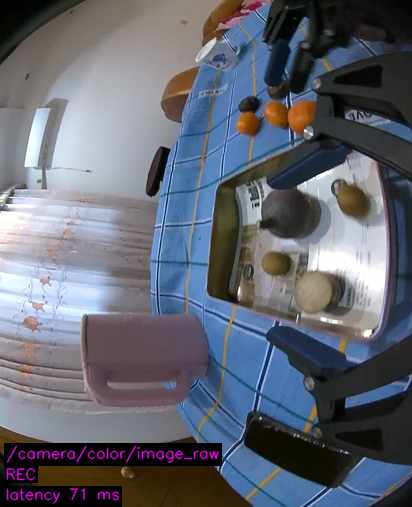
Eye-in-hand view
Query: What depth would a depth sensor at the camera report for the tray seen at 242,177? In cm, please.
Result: Around 21.5 centimetres
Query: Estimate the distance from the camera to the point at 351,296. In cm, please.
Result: Around 12.9 centimetres
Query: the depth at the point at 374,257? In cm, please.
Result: Around 11.4 centimetres
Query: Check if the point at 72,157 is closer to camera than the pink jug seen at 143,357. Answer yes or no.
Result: No
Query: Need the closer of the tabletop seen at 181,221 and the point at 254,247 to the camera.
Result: The point at 254,247
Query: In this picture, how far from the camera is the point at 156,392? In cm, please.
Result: Around 21.6 centimetres
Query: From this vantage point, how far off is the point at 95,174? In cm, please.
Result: Around 200.2 centimetres
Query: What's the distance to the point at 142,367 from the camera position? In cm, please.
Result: Around 25.1 centimetres
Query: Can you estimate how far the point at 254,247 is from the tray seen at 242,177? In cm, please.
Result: Around 8.8 centimetres
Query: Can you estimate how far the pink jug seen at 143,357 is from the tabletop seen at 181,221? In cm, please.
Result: Around 27.9 centimetres
